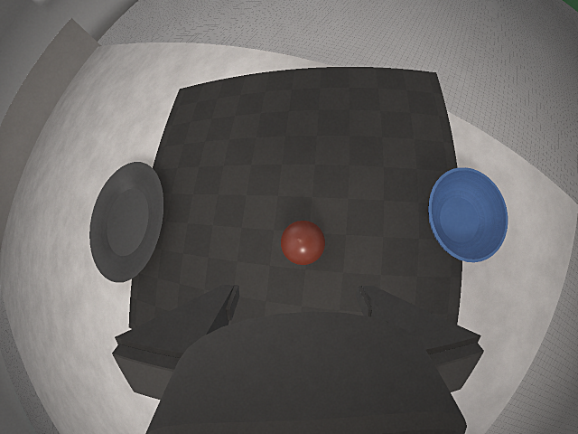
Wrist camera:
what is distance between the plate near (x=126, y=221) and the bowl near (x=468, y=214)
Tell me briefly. About 45.4 centimetres apart.
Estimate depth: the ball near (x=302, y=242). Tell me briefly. Around 21.5 centimetres.
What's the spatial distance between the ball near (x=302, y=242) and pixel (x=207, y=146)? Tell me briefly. Close to 20.2 centimetres.
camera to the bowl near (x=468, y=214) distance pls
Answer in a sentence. That's 21.8 centimetres.
